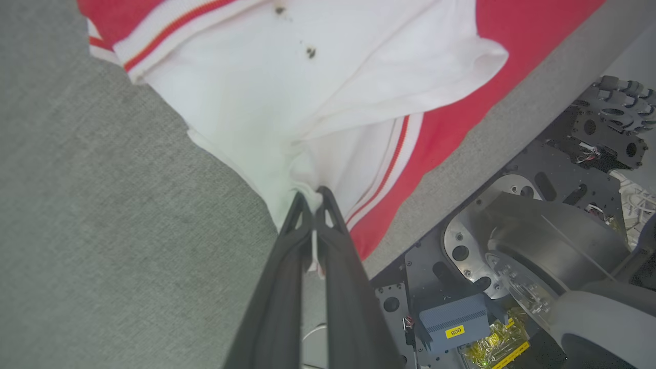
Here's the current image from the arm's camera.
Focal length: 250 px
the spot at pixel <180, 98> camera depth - 120 millimeters.
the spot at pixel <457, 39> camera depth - 136 millimeters.
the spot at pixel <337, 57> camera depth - 123 millimeters.
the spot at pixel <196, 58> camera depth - 116 millimeters.
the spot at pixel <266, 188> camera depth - 132 millimeters.
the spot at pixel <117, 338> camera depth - 143 millimeters.
